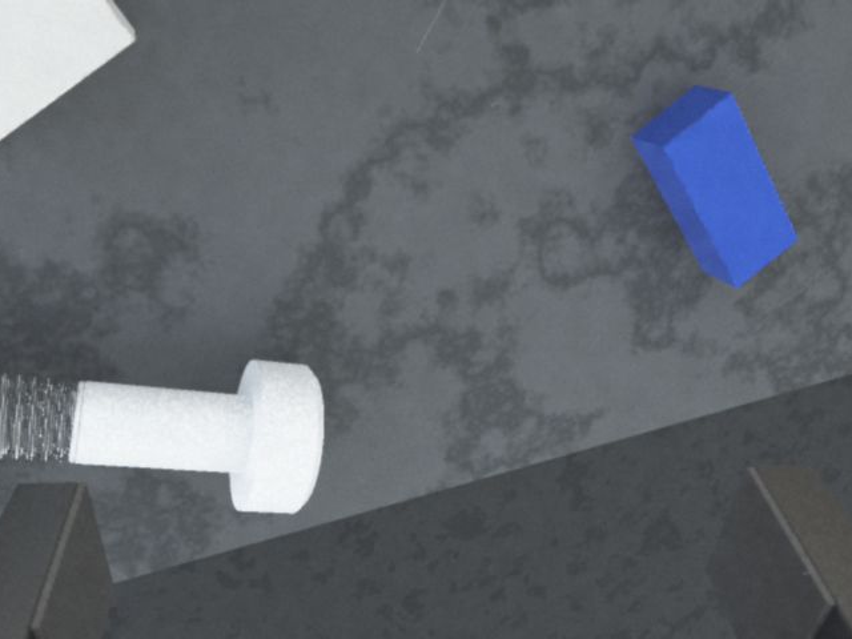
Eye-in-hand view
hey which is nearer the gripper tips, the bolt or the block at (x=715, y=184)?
The bolt.
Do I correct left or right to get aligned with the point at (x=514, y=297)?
Right.
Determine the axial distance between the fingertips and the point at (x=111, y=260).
10.7 cm.
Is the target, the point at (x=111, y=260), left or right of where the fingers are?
Left.
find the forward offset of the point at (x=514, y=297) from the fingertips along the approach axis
12.5 cm.
